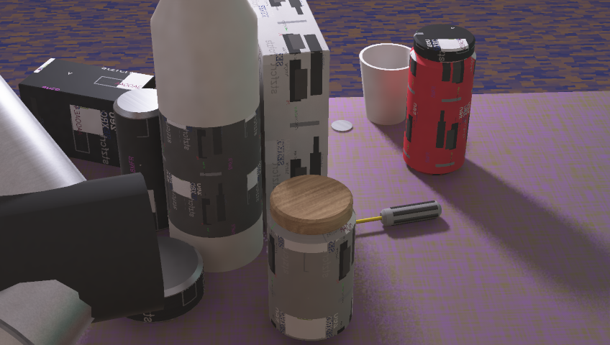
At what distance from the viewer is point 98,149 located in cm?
103.3

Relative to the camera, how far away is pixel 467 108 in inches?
38.94

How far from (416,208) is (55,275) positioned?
17.31 inches

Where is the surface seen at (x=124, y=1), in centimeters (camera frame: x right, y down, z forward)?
(-61.8, -58.4, 331.4)

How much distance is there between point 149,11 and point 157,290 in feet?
8.98

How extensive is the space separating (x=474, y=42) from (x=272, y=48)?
0.23 metres

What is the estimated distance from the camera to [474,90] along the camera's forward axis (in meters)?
2.79

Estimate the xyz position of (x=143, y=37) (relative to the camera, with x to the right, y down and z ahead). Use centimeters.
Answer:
(-51.3, -43.1, 308.4)

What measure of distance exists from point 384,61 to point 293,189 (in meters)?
0.39

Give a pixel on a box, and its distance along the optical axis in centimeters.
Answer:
(291, 93), 86.1 centimeters

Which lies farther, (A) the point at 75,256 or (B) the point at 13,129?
(B) the point at 13,129

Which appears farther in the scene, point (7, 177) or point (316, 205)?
point (316, 205)

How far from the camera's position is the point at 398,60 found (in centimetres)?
112.0

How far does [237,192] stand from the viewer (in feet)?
2.79

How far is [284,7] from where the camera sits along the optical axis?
91.9 centimetres

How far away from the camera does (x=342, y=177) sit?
3.352 ft

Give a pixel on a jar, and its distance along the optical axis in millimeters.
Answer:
(439, 98), 969 millimeters

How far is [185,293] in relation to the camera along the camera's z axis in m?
0.83

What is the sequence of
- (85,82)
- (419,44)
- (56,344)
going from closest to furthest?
(56,344) < (419,44) < (85,82)
